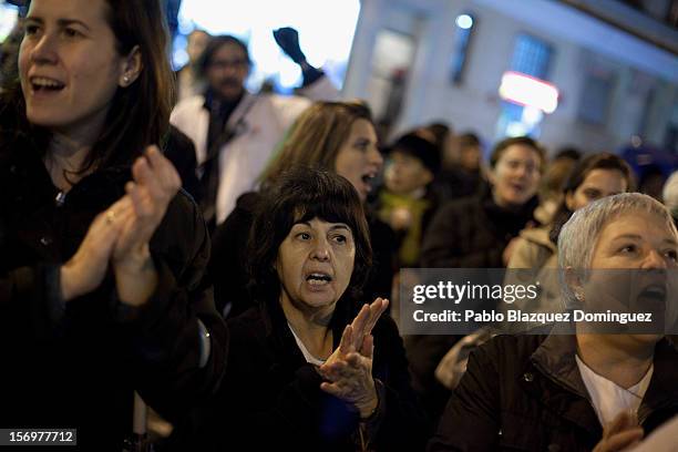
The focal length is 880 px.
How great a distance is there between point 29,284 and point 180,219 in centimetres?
41

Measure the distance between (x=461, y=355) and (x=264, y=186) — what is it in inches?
43.3

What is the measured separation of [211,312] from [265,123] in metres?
3.29

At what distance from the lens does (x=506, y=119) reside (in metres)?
18.8

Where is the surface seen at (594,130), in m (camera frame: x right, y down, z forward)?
(6.08, -2.28, 21.03)

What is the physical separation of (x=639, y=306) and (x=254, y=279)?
1213 millimetres

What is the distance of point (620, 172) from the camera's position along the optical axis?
437 centimetres

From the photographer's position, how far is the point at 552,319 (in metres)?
2.86

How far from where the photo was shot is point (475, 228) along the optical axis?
17.7 feet

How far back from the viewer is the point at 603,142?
70.4 ft

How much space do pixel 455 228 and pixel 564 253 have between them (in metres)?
2.55

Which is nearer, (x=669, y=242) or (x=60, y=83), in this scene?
(x=60, y=83)

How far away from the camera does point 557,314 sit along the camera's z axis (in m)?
2.87

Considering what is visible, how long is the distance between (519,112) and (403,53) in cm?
375

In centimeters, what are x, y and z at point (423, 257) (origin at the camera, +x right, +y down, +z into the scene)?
(51, 19, 536)

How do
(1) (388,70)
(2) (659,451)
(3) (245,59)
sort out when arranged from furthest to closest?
(1) (388,70) > (3) (245,59) > (2) (659,451)

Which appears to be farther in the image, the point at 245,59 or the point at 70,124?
the point at 245,59

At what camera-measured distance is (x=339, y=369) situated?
2.40 metres

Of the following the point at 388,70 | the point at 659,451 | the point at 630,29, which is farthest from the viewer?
the point at 388,70

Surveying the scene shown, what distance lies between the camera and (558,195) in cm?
544

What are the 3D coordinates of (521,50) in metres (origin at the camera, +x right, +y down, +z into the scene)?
(3.79, -3.65, 18.39)

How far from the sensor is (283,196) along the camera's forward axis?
9.57 ft

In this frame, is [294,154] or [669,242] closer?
[669,242]
